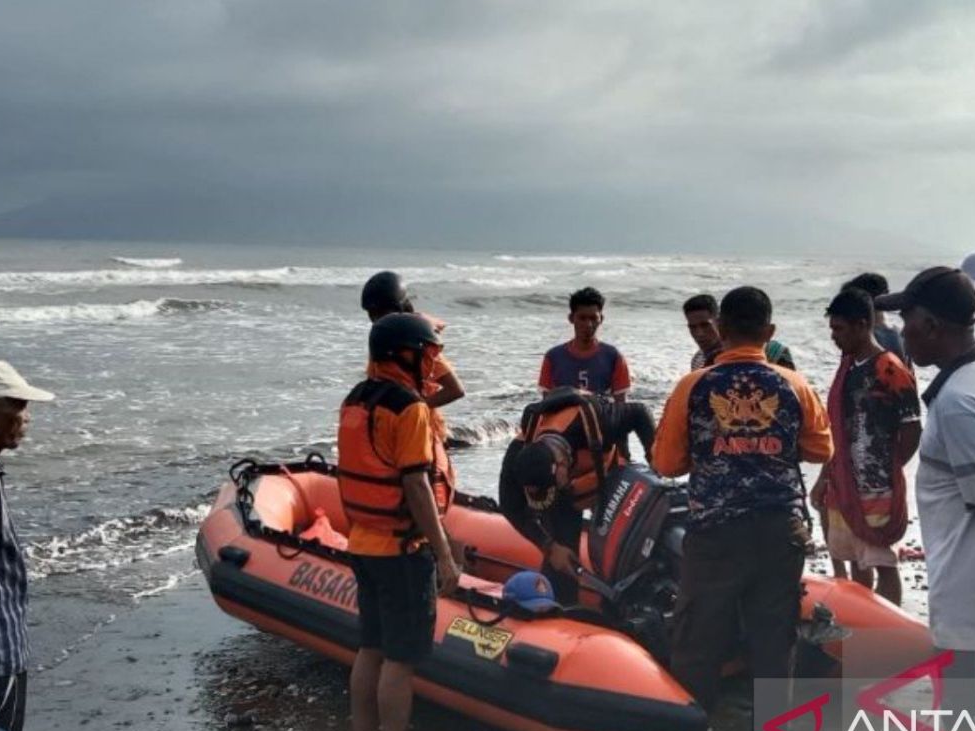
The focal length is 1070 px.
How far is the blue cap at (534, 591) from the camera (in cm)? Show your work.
Endpoints: (502, 594), (554, 594)
Actual span: about 22.6 cm
Span in the image = 554 - 502 = 52 px
Depth = focal length * actual span / span in the image = 1070 * 22.6 / 52 = 465.0 cm
